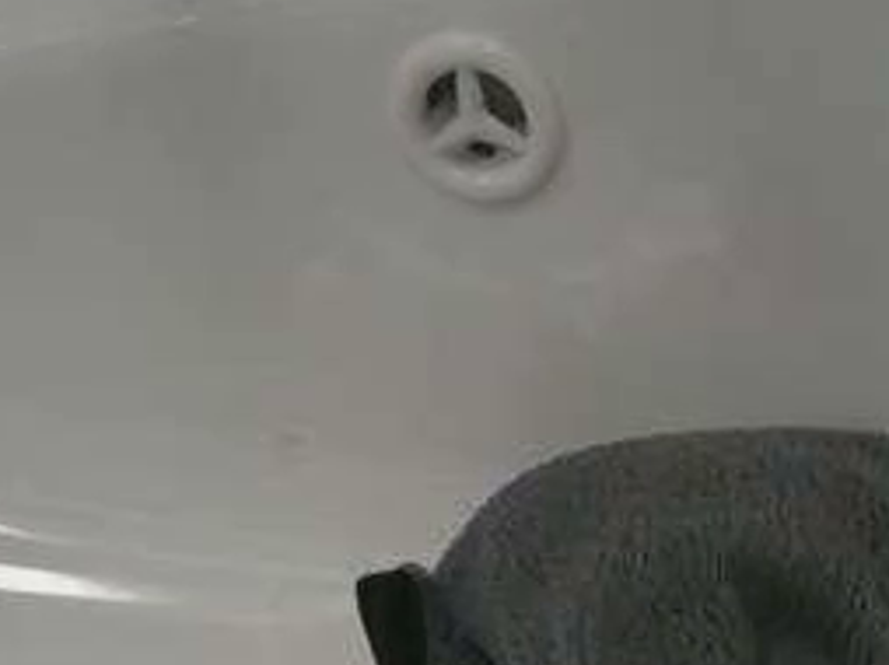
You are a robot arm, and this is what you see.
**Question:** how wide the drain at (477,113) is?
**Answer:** 27 millimeters.

